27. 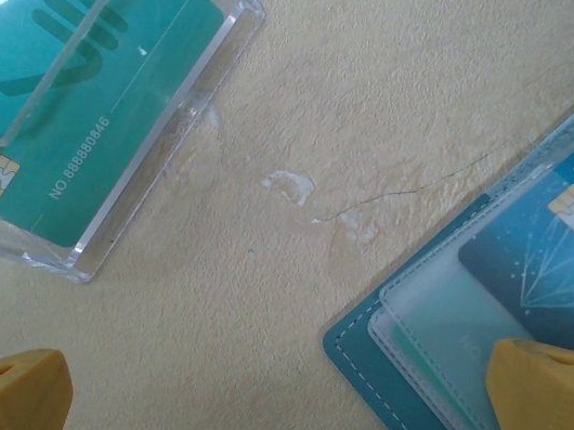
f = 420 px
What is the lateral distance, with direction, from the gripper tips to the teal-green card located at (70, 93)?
0.056 meters left.
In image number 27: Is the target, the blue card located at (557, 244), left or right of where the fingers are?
Right.
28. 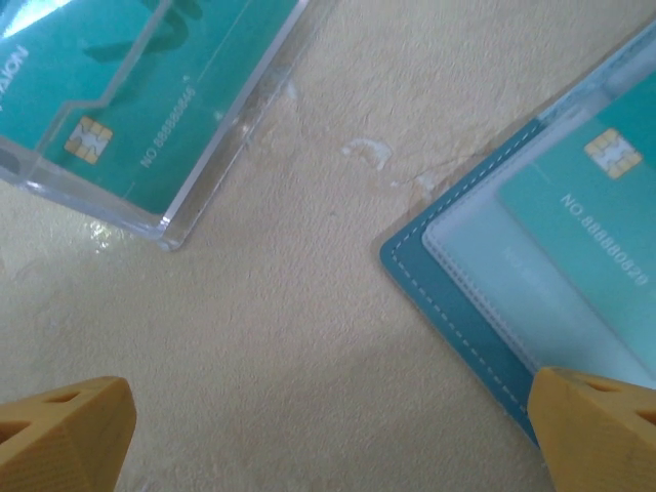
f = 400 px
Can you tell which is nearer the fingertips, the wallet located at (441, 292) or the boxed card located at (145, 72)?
The wallet.
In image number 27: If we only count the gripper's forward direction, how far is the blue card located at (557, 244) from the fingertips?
~0.014 meters.
